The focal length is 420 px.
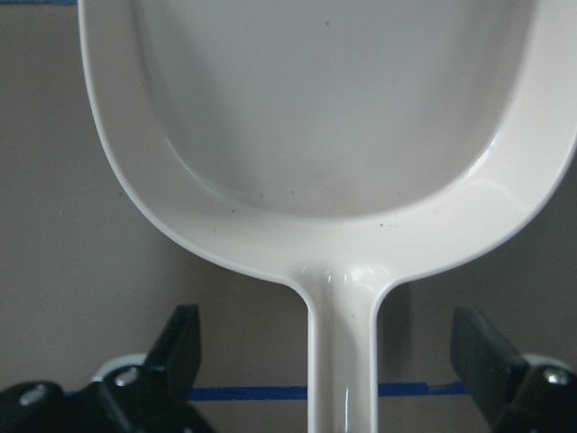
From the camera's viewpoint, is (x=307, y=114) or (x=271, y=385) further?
(x=271, y=385)

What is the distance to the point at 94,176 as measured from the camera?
0.228 metres

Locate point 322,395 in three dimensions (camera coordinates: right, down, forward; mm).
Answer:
(13, 79, 183)

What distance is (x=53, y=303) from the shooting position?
24.4 centimetres

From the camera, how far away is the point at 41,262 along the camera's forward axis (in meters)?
0.240

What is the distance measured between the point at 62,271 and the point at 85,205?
0.140 ft

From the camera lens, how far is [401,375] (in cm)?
26.0

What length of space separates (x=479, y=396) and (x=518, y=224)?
4.13 inches

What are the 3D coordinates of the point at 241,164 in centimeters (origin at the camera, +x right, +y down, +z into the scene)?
(-2.8, -2.8, 22.6)

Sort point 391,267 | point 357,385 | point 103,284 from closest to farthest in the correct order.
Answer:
point 357,385 → point 391,267 → point 103,284

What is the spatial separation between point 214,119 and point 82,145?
7.3 cm

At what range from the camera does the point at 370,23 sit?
0.708 ft

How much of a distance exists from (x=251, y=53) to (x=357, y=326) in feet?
0.478

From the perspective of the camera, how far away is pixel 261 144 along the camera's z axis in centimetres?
22.5

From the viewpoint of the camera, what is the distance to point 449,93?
22.4 cm

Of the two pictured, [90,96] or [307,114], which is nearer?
[90,96]

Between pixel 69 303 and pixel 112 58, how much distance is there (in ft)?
0.466

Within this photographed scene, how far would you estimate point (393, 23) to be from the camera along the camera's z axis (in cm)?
21.6

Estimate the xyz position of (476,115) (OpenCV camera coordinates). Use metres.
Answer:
(0.100, -0.054, 0.226)

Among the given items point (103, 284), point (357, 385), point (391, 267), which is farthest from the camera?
point (103, 284)

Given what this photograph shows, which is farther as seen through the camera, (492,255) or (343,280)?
(492,255)

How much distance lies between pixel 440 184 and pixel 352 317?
3.68 inches

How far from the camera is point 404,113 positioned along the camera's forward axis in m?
0.225
